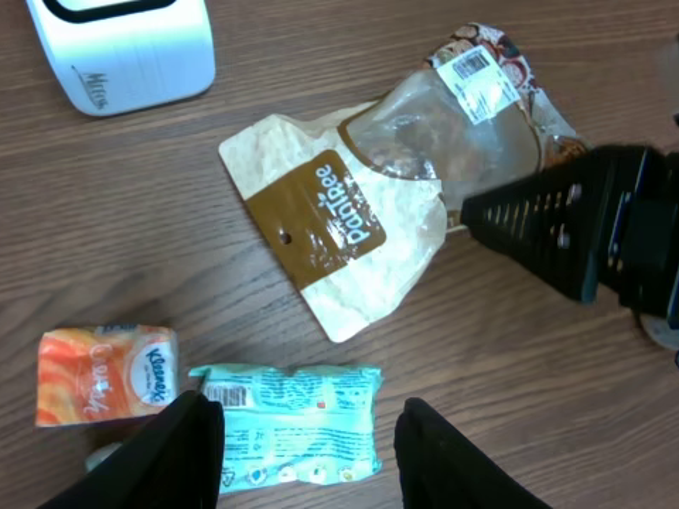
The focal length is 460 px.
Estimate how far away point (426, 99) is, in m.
0.308
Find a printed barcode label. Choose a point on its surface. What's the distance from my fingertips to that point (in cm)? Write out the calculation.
Where the fingertips would meet: at (301, 418), depth ≈ 9.5 cm
Printed barcode label: at (481, 86), depth ≈ 30.6 cm
Ahead = object depth - fingertip depth = 30.6 - 9.5 = 21.1 cm
Right of the fingertips ≈ 11.8 cm
Down from the fingertips ≈ -14.7 cm
Total distance = √(ahead² + right² + down²) = √(21.1² + 11.8² + (-14.7)²) = 28.3 cm
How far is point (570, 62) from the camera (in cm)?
37.8
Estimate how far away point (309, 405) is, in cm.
28.5
